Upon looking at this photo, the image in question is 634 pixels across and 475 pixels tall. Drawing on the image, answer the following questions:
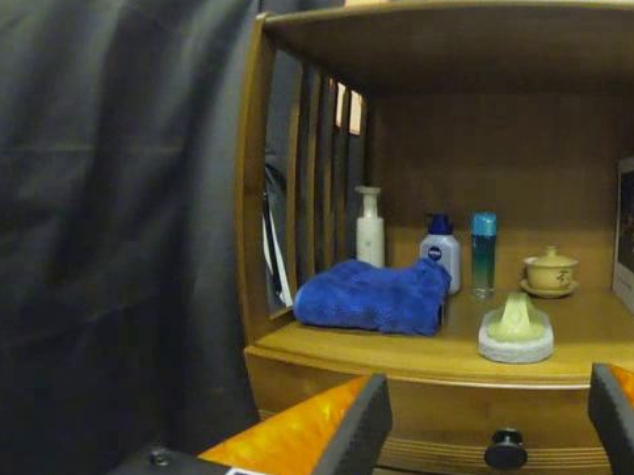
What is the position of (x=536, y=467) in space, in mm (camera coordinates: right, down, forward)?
(178, 259, 315)

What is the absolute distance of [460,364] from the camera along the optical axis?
383 mm

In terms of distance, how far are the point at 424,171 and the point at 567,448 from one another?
549 mm

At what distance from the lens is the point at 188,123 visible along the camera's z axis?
1196 millimetres

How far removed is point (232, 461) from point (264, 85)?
0.442 metres

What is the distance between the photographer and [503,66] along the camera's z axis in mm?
486

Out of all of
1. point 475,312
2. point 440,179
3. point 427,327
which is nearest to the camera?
point 427,327

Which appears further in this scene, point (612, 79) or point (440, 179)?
point (440, 179)

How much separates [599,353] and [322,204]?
425 millimetres

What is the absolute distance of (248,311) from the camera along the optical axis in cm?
45.7

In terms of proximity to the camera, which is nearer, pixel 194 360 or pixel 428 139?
pixel 428 139

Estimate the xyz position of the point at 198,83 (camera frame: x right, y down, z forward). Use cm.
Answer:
(-40.4, -51.2, 122.6)

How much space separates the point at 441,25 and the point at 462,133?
0.326 m

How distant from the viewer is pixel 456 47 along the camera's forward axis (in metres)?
0.445

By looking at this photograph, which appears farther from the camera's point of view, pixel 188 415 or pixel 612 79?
pixel 188 415

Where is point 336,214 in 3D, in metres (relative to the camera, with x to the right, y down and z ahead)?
(0.030, -0.040, 0.663)

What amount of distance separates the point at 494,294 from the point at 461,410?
1.062 feet

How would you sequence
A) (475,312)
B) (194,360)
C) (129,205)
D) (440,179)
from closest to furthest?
(475,312), (440,179), (129,205), (194,360)

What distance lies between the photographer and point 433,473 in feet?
1.198

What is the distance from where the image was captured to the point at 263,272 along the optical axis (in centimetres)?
47.7

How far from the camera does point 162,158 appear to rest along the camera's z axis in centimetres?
111.6

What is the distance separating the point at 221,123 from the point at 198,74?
0.644ft

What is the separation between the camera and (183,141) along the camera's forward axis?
3.883ft
